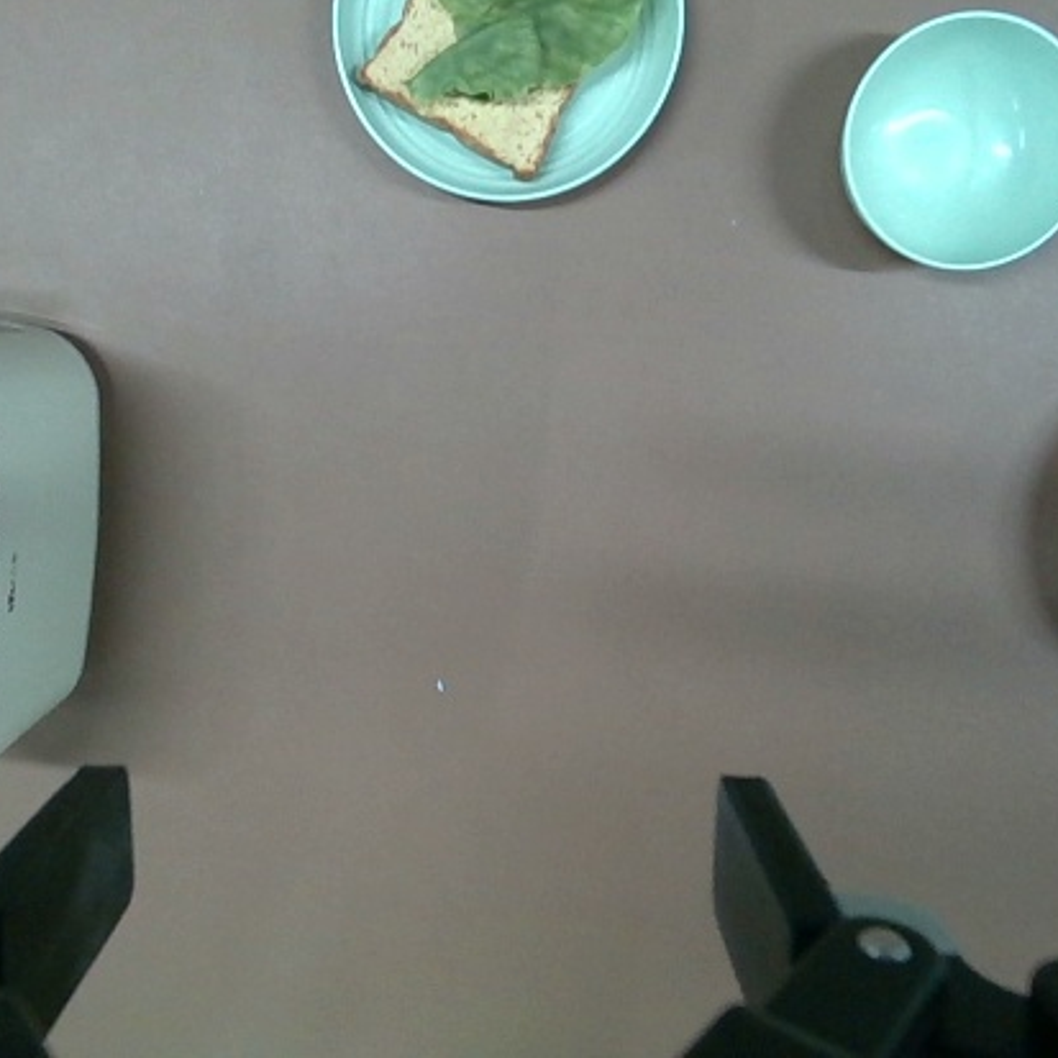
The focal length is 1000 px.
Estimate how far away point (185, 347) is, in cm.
61.4
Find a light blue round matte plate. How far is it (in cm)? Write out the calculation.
Pixel: (618, 98)
Opposite edges: (334, 19), (682, 19)
Apparent span = 682 − 334 = 348 px
Real span ≈ 19.8 cm
Depth = focal length × real span / apparent span = 1000 × 19.8 / 348 = 56.9 cm
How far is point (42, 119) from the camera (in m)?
0.60
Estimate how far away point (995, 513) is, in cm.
60.5
